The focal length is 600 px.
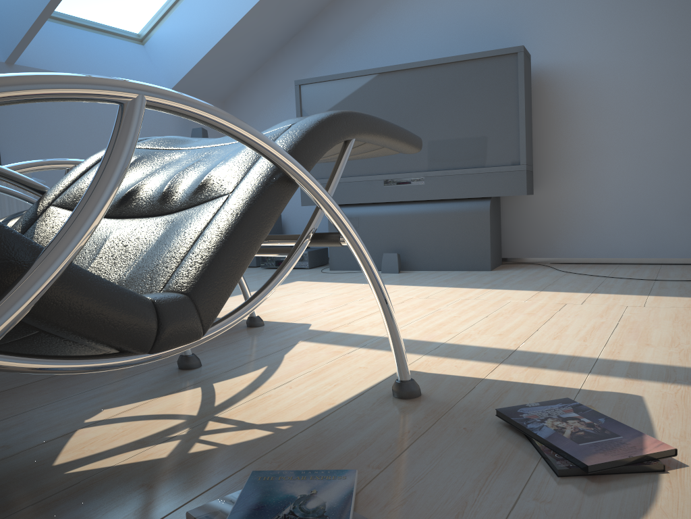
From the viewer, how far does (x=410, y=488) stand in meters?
1.04

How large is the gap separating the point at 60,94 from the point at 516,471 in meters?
0.94

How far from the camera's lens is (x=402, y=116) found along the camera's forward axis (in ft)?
13.8

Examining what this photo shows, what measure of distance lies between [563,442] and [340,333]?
1.26m

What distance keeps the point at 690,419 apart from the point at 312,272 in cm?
337

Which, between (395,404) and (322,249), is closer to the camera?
(395,404)

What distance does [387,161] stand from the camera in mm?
4299

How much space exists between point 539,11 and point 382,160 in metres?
1.47

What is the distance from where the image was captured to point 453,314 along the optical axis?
2.57m

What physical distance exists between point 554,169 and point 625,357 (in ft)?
8.70

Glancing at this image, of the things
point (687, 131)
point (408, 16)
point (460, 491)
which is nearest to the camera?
point (460, 491)

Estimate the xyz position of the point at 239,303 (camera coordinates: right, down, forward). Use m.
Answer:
(-0.56, 0.23, 3.16)

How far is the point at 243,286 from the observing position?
8.07ft

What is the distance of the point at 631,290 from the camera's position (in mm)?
2972

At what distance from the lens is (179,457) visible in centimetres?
122

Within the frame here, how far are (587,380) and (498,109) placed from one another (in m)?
2.71

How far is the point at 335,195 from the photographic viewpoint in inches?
177

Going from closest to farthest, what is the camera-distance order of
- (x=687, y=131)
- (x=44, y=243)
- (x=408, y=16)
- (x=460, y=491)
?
(x=460, y=491) → (x=44, y=243) → (x=687, y=131) → (x=408, y=16)

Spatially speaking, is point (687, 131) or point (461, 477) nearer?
point (461, 477)

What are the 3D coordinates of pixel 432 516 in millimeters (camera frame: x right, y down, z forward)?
(138, 404, 942)

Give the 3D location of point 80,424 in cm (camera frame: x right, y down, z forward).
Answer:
(-64, 40, 144)

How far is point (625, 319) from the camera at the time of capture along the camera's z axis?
90.5 inches

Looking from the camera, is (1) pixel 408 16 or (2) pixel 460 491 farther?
(1) pixel 408 16
